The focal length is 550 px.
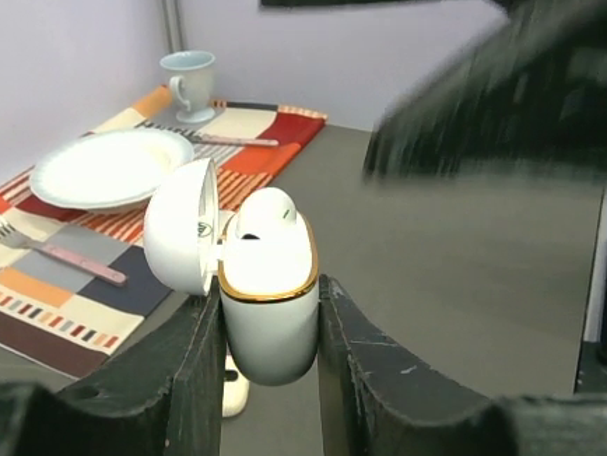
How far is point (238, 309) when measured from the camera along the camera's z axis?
116mm

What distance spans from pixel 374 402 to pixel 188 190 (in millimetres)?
68

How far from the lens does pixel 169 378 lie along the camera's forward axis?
3.19 inches

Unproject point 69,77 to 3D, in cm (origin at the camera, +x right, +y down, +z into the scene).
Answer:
(-35.6, -22.8, 80.2)

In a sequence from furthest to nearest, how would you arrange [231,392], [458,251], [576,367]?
[458,251] > [576,367] > [231,392]

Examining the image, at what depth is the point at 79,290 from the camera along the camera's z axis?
0.547 meters

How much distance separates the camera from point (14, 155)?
0.751 m

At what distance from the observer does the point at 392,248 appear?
60.0cm

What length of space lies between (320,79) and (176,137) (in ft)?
0.910

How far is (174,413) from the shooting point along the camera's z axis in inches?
2.76

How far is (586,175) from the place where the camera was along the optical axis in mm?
108

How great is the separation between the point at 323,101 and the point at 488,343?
0.537 meters

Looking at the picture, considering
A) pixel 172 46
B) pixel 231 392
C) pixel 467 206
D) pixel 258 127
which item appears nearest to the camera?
pixel 231 392

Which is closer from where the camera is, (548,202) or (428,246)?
(428,246)

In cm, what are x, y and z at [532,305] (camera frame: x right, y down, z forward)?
(21.3, 7.2, 52.4)

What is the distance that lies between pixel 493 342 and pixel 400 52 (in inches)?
18.89

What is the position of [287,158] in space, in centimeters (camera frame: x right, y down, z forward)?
(-2.3, -9.6, 76.0)

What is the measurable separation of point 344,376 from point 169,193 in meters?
0.059

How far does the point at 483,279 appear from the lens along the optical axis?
557mm

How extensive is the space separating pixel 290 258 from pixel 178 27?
943mm

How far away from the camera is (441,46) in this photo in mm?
778

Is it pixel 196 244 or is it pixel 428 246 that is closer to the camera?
pixel 196 244
